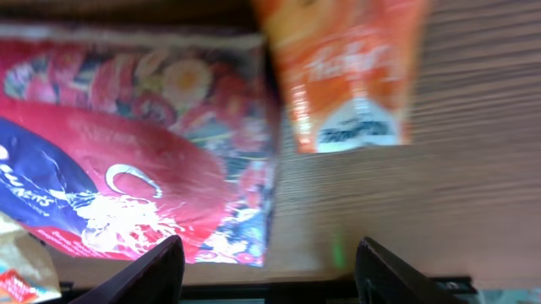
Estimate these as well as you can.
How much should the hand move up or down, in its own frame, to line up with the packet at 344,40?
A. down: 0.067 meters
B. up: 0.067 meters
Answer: B
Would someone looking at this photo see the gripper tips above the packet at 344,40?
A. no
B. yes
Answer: A
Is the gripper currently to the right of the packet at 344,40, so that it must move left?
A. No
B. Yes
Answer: A
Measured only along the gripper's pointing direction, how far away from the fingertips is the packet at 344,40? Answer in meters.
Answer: 0.019 meters.
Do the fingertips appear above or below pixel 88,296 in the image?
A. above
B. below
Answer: A
